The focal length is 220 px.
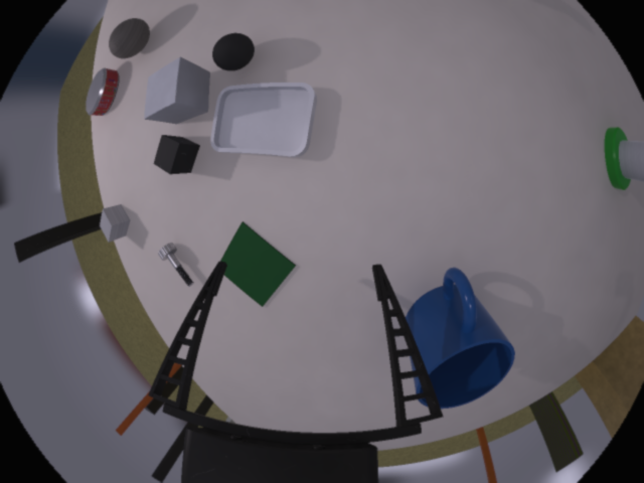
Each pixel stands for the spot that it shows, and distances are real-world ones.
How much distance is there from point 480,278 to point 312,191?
0.599ft

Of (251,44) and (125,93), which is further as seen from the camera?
(125,93)

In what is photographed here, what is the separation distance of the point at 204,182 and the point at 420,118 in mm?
211

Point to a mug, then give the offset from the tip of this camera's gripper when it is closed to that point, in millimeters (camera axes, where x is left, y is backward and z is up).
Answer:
[450, 338], offset (-107, 30, -51)

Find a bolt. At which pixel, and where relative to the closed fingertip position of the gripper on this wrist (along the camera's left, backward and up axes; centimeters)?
[169,254], offset (16.3, -6.2, 0.2)

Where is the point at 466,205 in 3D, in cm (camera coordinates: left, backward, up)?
(-12.6, -16.0, 3.1)

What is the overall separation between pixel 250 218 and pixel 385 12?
0.804ft

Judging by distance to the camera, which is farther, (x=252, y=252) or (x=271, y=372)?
(x=271, y=372)

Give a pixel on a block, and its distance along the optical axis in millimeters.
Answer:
[176, 154], 161 millimeters

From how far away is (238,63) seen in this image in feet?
0.45

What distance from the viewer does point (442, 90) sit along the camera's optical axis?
134 mm

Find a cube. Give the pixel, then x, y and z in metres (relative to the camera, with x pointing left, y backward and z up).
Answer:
(177,93), at (0.124, -0.127, 0.127)

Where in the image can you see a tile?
(255,265)

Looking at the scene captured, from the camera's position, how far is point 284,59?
148mm

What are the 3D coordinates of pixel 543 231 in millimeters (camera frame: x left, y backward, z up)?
(-235, -146, 10)

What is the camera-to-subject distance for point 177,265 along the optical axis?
21.8cm

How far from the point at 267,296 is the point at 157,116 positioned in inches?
8.56

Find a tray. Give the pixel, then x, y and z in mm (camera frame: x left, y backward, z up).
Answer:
[265, 119], at (50, -166, 107)

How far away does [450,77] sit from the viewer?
0.13 meters

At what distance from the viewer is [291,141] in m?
0.17

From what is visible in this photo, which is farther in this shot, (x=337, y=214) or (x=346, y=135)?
(x=337, y=214)

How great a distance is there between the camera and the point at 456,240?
0.558ft

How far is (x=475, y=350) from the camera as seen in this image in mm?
163
